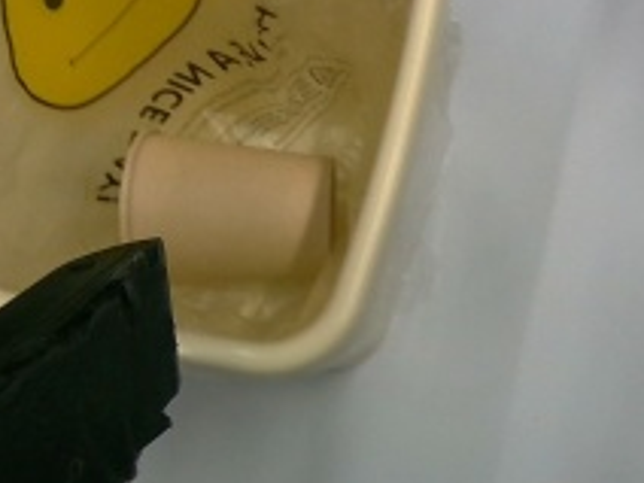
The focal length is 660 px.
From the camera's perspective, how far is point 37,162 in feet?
0.93

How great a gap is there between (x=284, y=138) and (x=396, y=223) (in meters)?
0.15

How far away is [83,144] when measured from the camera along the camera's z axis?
0.30 m

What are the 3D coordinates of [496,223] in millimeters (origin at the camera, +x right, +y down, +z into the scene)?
(89, -9, 326)

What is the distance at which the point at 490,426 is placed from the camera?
30.3 centimetres

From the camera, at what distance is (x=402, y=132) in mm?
193

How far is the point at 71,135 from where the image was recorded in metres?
0.29

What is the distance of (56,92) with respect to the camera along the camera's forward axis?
27.9 cm

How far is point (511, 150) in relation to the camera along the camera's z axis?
13.15 inches

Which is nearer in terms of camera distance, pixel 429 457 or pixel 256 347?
pixel 256 347

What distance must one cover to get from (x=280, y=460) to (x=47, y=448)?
0.859ft

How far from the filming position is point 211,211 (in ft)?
0.91

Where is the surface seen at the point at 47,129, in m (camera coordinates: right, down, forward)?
(-0.107, -0.044, 0.281)

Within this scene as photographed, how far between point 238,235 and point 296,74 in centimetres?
8.3

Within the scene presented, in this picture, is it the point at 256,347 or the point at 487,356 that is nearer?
the point at 256,347

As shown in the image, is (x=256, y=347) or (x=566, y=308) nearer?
(x=256, y=347)

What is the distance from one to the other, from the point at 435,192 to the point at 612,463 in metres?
0.16

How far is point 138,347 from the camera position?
0.08 metres

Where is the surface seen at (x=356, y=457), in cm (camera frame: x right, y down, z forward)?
(1.7, 10.2, 31.1)

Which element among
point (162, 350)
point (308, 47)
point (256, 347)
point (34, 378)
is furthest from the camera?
point (308, 47)

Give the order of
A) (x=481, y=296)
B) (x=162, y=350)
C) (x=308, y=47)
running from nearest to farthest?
(x=162, y=350) → (x=308, y=47) → (x=481, y=296)

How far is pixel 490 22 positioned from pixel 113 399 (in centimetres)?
32.9

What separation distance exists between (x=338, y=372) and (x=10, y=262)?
0.15m
